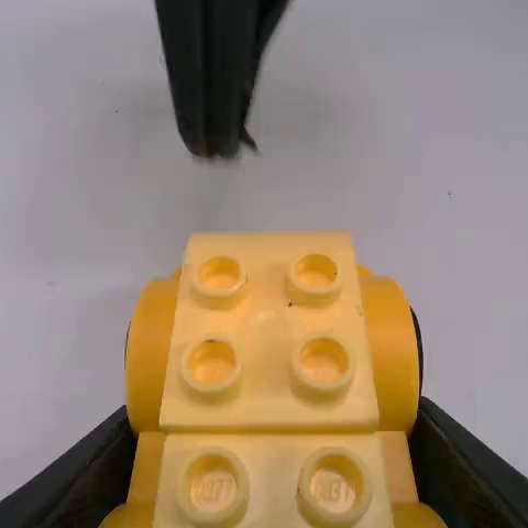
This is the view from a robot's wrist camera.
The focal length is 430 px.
Q: What lateral correction lines the TCP up with the pale yellow block at column 254, row 307? In m, please.
A: 0.004 m to the left.
Q: what is distance of the pale yellow block at column 254, row 307 to the camera
In m, please.
A: 0.078 m.
Q: Vertical misalignment, gripper frame, to the pale yellow block at column 254, row 307: how much and which way? In m, please.
A: 0.032 m up.
